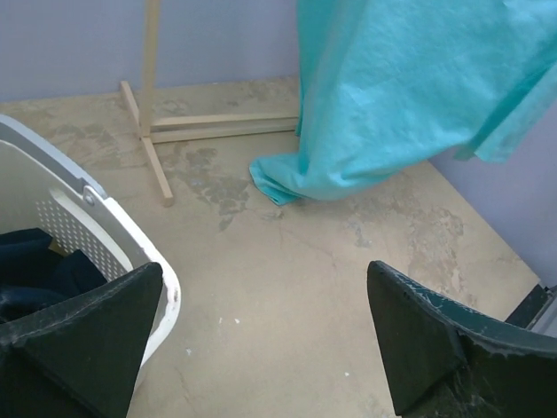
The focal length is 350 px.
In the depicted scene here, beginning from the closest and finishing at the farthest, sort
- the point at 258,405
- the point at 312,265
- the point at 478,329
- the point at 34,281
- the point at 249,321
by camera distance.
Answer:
1. the point at 478,329
2. the point at 34,281
3. the point at 258,405
4. the point at 249,321
5. the point at 312,265

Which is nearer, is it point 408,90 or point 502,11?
point 502,11

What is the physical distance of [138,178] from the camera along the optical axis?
1.765ft

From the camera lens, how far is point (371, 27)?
0.377 meters

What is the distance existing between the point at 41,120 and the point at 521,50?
657 millimetres

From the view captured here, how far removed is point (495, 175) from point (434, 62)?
500 mm

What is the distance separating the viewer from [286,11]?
71.2 centimetres

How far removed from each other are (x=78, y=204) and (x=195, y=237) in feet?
0.705

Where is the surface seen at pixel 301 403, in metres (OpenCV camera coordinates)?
(0.028, 0.241, 0.422)

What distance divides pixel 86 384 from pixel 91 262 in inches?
12.33

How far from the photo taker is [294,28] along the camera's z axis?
76.0 cm

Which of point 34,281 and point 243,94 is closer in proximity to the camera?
point 34,281

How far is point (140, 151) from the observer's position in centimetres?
57.1

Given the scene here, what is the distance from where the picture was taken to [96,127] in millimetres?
570

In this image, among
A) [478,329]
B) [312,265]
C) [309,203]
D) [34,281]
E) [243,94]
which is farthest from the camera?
[243,94]

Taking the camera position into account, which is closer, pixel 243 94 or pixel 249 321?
pixel 249 321

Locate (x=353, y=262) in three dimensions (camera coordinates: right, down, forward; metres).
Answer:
(0.127, 0.090, 0.580)

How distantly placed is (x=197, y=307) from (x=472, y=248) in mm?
572

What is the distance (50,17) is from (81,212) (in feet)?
1.195

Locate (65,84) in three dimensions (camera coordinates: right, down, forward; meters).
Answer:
(-0.358, -0.208, 0.579)

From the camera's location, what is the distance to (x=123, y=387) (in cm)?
11.2

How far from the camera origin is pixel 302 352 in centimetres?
46.0

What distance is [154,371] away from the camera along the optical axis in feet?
1.283
